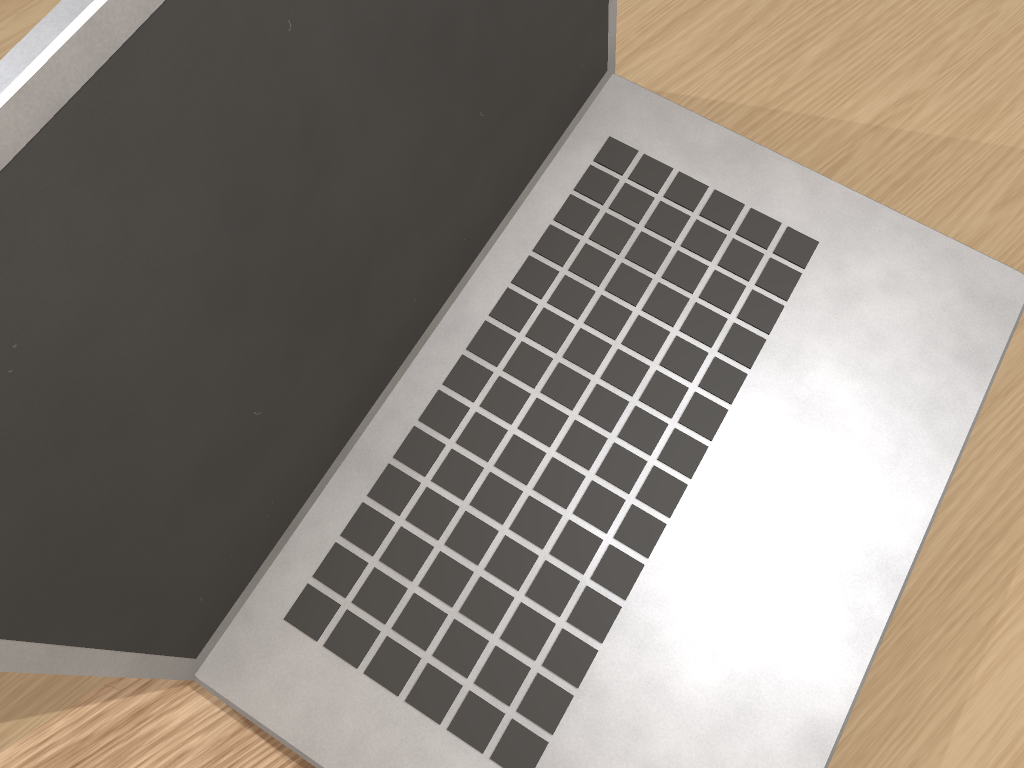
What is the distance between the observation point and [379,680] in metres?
0.291

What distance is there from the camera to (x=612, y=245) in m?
0.352

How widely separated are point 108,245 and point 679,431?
0.229 m

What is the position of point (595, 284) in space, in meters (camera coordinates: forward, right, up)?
(0.346, 0.038, 0.045)

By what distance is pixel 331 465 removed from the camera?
312mm

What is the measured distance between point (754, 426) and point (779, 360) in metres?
0.033

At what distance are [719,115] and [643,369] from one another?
15.2 cm

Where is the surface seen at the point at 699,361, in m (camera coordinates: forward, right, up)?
(0.334, 0.082, 0.010)

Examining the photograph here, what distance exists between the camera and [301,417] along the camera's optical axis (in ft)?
0.892

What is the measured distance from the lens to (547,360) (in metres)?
0.334

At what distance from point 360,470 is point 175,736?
0.123 meters

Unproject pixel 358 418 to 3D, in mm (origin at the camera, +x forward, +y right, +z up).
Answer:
(312, -63, -14)

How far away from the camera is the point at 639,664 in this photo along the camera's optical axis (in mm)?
295

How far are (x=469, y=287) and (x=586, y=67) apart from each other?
11.5 centimetres

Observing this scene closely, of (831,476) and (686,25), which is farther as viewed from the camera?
(686,25)

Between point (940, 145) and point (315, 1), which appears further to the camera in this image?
point (940, 145)

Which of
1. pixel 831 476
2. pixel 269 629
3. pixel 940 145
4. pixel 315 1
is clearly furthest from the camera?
pixel 940 145

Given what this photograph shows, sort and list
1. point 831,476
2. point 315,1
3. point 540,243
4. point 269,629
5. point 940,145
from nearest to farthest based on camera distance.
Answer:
point 315,1 < point 269,629 < point 831,476 < point 540,243 < point 940,145

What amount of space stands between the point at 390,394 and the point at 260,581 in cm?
9.2

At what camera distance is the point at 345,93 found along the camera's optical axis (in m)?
0.211

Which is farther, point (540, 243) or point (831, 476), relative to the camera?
point (540, 243)

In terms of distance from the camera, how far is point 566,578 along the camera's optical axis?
0.304 metres

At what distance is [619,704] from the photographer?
290 mm
